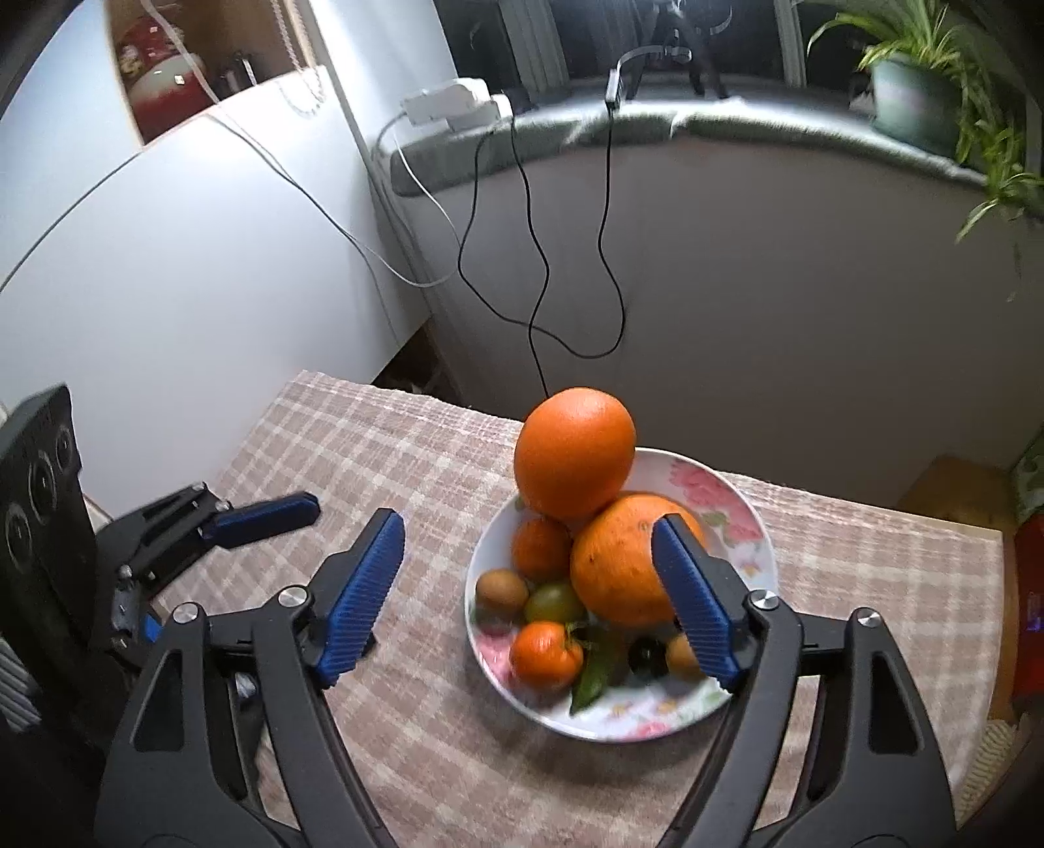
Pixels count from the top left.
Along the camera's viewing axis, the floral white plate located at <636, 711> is 0.156 meters out.
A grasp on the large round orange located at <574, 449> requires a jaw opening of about 0.062 meters.
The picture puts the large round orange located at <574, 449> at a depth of 0.200 meters.
